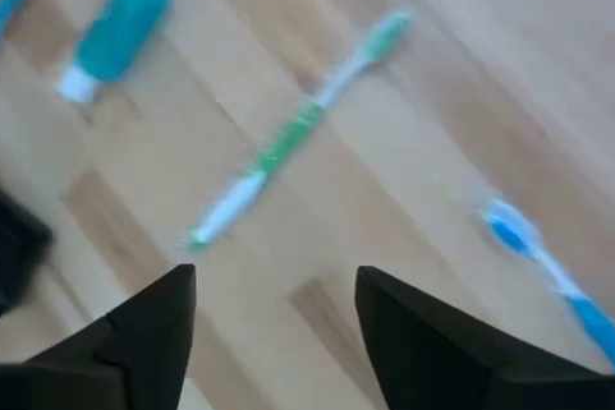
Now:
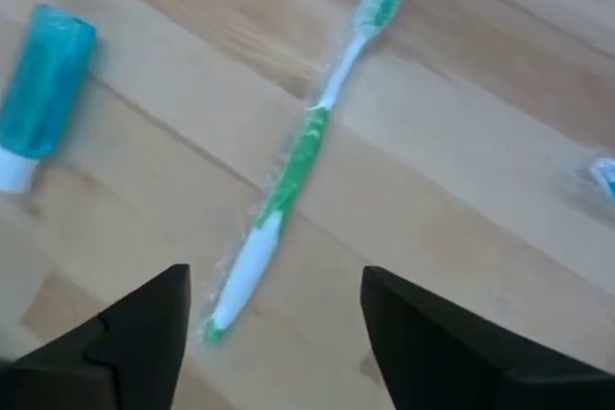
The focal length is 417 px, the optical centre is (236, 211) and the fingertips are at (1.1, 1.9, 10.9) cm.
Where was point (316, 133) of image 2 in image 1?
[308, 123]
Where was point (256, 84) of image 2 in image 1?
[275, 72]
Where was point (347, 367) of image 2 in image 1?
[279, 295]
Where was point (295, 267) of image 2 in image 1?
[265, 216]
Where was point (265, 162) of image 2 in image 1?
[265, 132]
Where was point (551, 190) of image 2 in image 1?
[458, 214]
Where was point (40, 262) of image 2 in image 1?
[82, 158]
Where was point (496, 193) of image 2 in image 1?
[419, 204]
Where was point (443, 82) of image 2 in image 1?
[409, 109]
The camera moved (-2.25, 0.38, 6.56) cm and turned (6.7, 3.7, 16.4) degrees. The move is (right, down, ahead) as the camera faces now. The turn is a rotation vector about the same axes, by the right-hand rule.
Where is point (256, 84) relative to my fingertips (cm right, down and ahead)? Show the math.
Same point in image 1: (275, 72)
Lens distortion: small
Corrected for the turn = (275, 72) rotated by (-6.7, -3.7, -16.4) degrees = (215, 123)
Disparity in x = 215 - 256 = -41 px
Pixels from centre = 215 - 236 = -21 px
Depth = (focal length * move right - pixels from centre * move ahead) / disparity = (417 * (-2.25) - (-21) * 6.56) / (-41) = (-938.25 - (-137.76)) / (-41) = -800.49 / (-41) = 19.5 cm
Right of the camera = (x - centre x) * depth / focal length = (256 - 236) * 19.5 / 417 = 0.9 cm
Down from the camera = (y - centre y) * depth / focal length = (84 - 211) * 19.5 / 417 = -5.9 cm
From the fingertips = (right, down, depth) - fingertips = (0.9, -5.9, 19.5) - (1.1, 1.9, 10.9) = (-0.2, -7.8, 8.6) cm
Is that point where the fingertips would close? no
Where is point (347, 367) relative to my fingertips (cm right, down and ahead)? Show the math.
Same point in image 1: (279, 295)
Lens distortion: small
Corrected for the turn = (279, 295) rotated by (-6.7, -3.7, -16.4) degrees = (283, 334)
Disparity in x = 283 - 347 = -64 px
Pixels from centre = 283 - 236 = 47 px
Depth = (focal length * move right - pixels from centre * move ahead) / disparity = (417 * (-2.25) - 47 * 6.56) / (-64) = (-938.25 - 308.32) / (-64) = -1246.57 / (-64) = 19.5 cm
Right of the camera = (x - centre x) * depth / focal length = (347 - 236) * 19.5 / 417 = 5.2 cm
Down from the camera = (y - centre y) * depth / focal length = (367 - 211) * 19.5 / 417 = 7.3 cm
From the fingertips = (right, down, depth) - fingertips = (5.2, 7.3, 19.5) - (1.1, 1.9, 10.9) = (4.1, 5.4, 8.6) cm
Is that point where the fingertips would close? no
